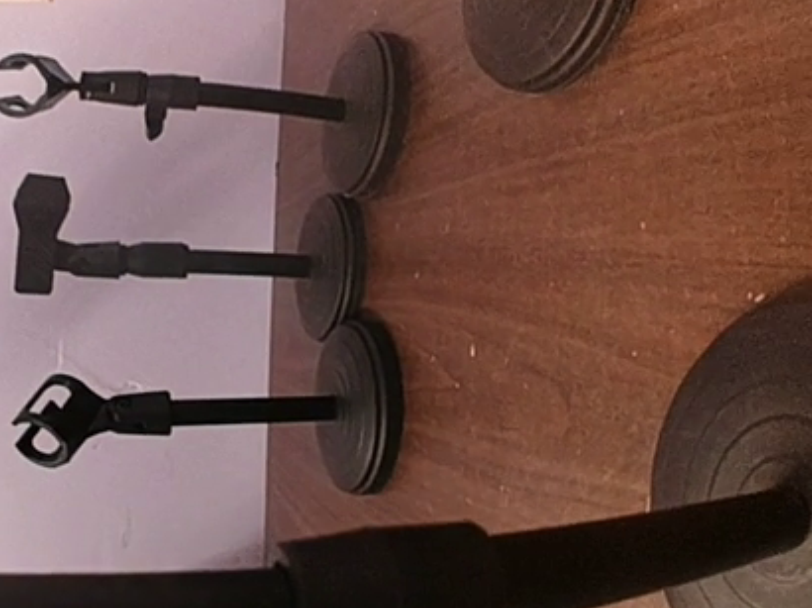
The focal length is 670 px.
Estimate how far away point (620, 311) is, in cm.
21.9
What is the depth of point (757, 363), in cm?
14.9
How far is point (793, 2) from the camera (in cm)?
13.5
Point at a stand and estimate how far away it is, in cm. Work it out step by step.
Position in the image: (325, 268)
Edges: (19, 245), (365, 271)
Span in the image = √((365 - 19)² + (271 - 245)²) = 347 px
Actual span ≈ 22.6 cm
Distance = focal length × actual span / span in the image = 670 × 22.6 / 347 = 43.6 cm
